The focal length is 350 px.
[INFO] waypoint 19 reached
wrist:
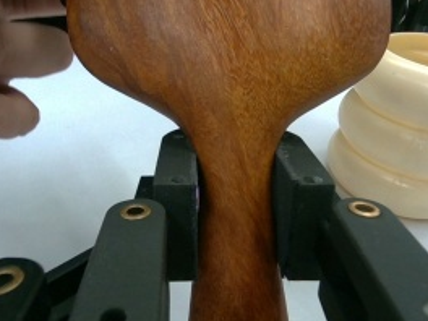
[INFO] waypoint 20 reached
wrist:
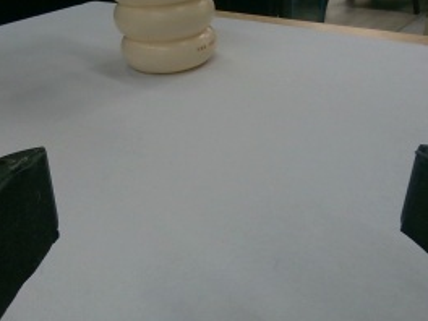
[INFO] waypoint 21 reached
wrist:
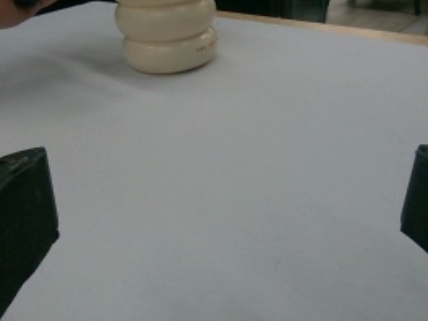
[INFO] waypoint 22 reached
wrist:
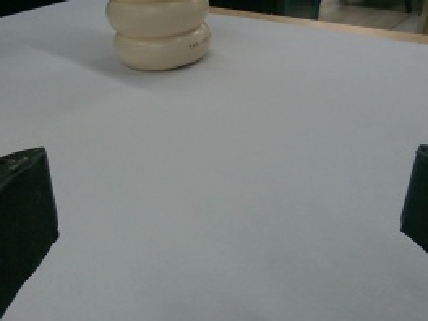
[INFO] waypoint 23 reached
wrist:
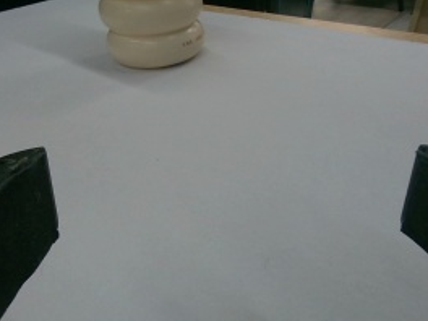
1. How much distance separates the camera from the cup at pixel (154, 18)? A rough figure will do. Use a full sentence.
Seen from the camera, the cup at pixel (154, 18) lies at a depth of 321 mm.
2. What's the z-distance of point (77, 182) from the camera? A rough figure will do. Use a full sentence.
Point (77, 182) is at a depth of 214 mm.
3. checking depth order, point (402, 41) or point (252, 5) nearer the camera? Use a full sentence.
Between point (402, 41) and point (252, 5), the one that comes first in depth is point (402, 41).
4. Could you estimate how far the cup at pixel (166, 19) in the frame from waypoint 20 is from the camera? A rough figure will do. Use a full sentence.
Measured from the camera, the cup at pixel (166, 19) in the frame from waypoint 20 is 326 mm away.
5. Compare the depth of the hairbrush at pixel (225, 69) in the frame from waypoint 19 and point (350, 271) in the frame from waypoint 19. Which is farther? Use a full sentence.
Seen from the camera, of the hairbrush at pixel (225, 69) in the frame from waypoint 19 and point (350, 271) in the frame from waypoint 19 the further one is the hairbrush at pixel (225, 69) in the frame from waypoint 19.
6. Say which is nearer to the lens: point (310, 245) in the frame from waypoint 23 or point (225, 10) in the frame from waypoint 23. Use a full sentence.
Between point (310, 245) in the frame from waypoint 23 and point (225, 10) in the frame from waypoint 23, the lens is nearest to point (310, 245) in the frame from waypoint 23.
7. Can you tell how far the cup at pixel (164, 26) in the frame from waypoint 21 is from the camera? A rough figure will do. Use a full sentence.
The z-distance from the camera to the cup at pixel (164, 26) in the frame from waypoint 21 is 329 mm.
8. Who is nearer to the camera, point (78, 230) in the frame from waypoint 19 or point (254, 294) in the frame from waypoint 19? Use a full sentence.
Of point (78, 230) in the frame from waypoint 19 and point (254, 294) in the frame from waypoint 19, the one in front from the camera's view is point (254, 294) in the frame from waypoint 19.
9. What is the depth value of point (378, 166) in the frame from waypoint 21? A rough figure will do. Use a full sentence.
The distance from the camera to point (378, 166) in the frame from waypoint 21 is 215 mm.
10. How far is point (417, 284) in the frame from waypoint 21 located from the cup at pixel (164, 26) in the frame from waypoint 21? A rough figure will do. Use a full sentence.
distance from point (417, 284) in the frame from waypoint 21 to the cup at pixel (164, 26) in the frame from waypoint 21 is roughly 284 mm
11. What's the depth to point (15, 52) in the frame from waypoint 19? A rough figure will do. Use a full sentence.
As far as I can tell, point (15, 52) in the frame from waypoint 19 is 126 mm from the camera.
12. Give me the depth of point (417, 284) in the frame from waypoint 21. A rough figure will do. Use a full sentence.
From where the picture was taken, point (417, 284) in the frame from waypoint 21 is about 149 mm away.
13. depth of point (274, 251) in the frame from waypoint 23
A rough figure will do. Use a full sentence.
The distance between the camera and point (274, 251) in the frame from waypoint 23 comes out to 165 mm.
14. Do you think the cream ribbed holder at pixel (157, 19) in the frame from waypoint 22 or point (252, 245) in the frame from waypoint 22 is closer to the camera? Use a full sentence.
Looking at the cream ribbed holder at pixel (157, 19) in the frame from waypoint 22 and point (252, 245) in the frame from waypoint 22, what sits nearer the lens is point (252, 245) in the frame from waypoint 22.
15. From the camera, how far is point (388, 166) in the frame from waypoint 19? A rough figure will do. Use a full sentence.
Along the camera's viewing axis, point (388, 166) in the frame from waypoint 19 is 221 mm out.
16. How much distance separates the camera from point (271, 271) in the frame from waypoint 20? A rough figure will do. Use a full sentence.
The camera depth at point (271, 271) in the frame from waypoint 20 is 160 mm.
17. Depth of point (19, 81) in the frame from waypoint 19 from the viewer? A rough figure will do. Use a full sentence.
The distance between the lens and point (19, 81) in the frame from waypoint 19 is 375 mm.
